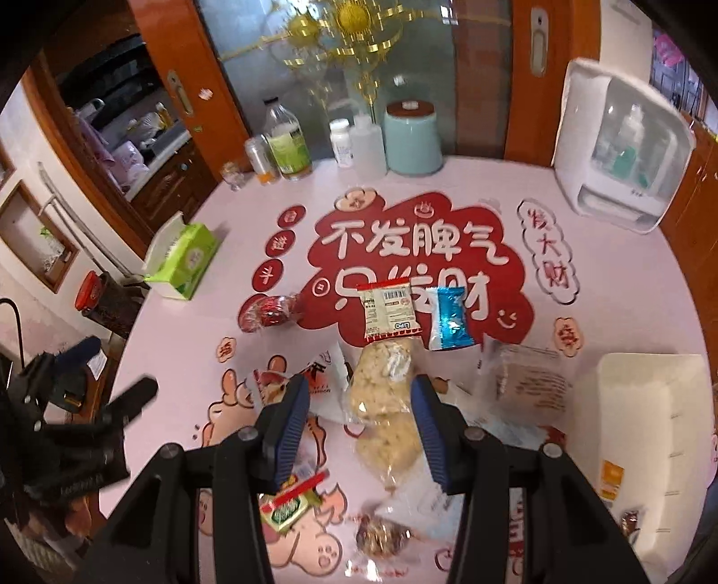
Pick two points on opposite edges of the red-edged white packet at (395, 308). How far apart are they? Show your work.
True span ≈ 6.1 cm
Opposite edges: (364, 314), (413, 306)
Span in pixels = √((413 − 364)² + (314 − 306)²) = 50 px
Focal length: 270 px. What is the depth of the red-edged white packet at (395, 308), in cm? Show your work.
Distance from the camera = focal length × true span / span in pixels = 270 × 6.1 / 50 = 32.9 cm
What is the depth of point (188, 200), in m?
1.253
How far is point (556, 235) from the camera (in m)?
0.361
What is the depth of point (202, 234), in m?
0.429
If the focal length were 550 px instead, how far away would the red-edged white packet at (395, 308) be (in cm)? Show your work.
Distance from the camera = focal length × true span / span in pixels = 550 × 6.1 / 50 = 67.1 cm
